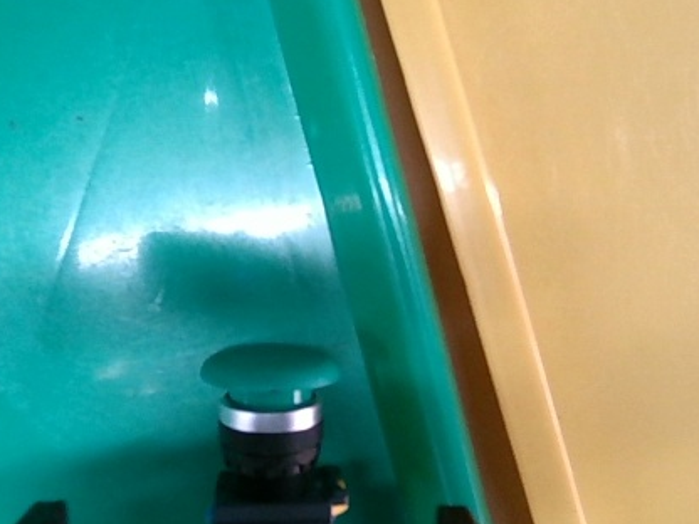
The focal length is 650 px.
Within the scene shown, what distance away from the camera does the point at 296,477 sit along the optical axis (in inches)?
6.99

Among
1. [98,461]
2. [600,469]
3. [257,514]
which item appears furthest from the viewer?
[600,469]

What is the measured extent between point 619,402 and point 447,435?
0.216ft

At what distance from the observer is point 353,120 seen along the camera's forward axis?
181mm

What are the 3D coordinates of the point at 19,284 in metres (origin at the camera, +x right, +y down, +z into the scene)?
(-0.100, 0.007, 0.189)

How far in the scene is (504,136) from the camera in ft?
0.682

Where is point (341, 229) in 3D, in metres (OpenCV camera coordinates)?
(-0.003, -0.010, 0.197)

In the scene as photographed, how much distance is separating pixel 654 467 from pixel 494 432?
6.5 cm

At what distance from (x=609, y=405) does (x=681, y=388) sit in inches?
0.98

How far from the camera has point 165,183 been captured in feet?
0.638

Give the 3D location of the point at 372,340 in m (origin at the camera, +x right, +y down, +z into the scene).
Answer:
(0.007, 0.024, 0.198)

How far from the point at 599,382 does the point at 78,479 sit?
0.549 ft

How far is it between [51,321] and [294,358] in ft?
0.246

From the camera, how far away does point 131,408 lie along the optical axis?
19.4 cm

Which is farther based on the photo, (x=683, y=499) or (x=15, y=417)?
(x=683, y=499)

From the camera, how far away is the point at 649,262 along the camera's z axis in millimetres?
215

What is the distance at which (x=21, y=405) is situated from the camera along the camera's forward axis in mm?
190

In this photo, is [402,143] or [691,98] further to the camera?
[691,98]

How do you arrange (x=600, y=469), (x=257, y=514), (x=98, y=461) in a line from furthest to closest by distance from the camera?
(x=600, y=469) > (x=98, y=461) > (x=257, y=514)

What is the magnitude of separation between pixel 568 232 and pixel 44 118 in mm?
165

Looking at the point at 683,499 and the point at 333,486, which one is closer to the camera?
the point at 333,486

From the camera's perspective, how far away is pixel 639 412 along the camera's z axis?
215mm

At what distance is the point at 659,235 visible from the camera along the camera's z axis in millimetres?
215
